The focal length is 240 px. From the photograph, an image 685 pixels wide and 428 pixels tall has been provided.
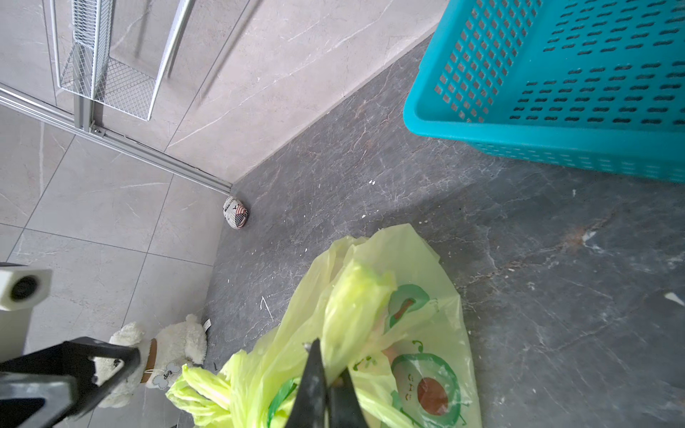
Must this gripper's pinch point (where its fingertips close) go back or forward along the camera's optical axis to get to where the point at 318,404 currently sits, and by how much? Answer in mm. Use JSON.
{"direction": "back", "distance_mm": 32}

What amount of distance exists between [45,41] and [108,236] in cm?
43.9

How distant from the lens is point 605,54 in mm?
216

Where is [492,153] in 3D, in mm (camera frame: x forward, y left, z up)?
(252, -171, 59)

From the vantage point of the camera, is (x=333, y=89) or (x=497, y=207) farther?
(x=333, y=89)

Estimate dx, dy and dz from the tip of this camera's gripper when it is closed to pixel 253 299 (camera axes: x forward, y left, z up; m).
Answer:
(0.437, 0.170, -0.125)

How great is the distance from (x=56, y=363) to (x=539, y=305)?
42.9cm

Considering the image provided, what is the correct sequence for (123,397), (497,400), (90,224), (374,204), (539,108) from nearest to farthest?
(497,400), (539,108), (374,204), (123,397), (90,224)

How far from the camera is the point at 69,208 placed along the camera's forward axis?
2.107 feet

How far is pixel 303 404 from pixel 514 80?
0.345 m

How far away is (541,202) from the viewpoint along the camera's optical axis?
0.719 feet

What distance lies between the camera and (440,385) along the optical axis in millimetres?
203

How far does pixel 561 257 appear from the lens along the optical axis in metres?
0.199

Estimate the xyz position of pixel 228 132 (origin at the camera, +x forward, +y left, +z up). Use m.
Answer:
(0.677, 0.285, 0.215)

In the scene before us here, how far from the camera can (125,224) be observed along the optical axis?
28.26 inches

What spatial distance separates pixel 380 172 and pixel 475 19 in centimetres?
19.3

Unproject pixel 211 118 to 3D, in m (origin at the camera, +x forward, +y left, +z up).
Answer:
(0.634, 0.313, 0.236)

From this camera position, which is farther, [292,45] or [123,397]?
[123,397]

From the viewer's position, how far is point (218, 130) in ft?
2.195

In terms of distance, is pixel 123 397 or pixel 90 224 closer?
pixel 123 397

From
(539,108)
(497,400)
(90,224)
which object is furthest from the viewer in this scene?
(90,224)

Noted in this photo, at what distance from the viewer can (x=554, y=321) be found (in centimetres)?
19.1

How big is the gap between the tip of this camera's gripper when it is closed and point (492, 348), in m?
0.197

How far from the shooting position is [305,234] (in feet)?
1.520

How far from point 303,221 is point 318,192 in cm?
6.3

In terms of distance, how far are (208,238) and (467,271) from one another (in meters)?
0.857

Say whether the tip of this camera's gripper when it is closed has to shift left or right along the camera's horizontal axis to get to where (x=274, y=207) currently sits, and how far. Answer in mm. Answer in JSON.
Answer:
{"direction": "left", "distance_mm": 138}
